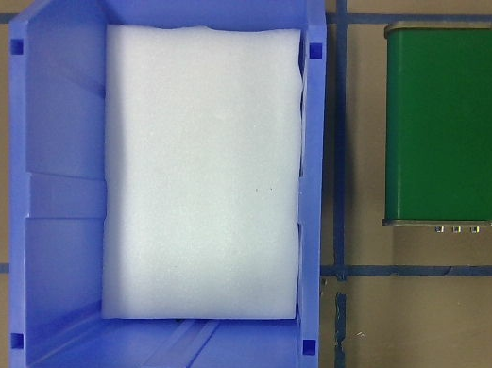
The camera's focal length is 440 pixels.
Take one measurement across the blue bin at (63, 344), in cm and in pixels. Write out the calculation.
True size ≈ 19.8 cm
Opposite edges: (11, 194), (321, 195)
Size in the image = √((321 - 11)² + (195 - 194)²) = 310 px
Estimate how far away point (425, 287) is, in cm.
41.1
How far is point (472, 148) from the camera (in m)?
0.34
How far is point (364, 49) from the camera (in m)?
0.41
